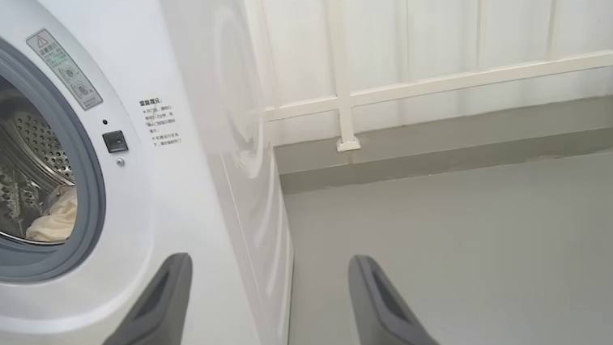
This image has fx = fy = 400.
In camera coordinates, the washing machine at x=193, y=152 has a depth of 381 mm.
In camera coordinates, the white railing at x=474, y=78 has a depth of 1292 mm.
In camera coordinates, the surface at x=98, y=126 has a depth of 390 mm.
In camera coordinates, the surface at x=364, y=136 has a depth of 1408 mm.
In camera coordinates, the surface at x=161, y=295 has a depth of 88 mm.
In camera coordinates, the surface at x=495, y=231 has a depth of 920 mm.
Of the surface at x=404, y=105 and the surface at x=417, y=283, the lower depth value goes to the surface at x=417, y=283.
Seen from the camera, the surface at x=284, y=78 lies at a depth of 1322 mm.
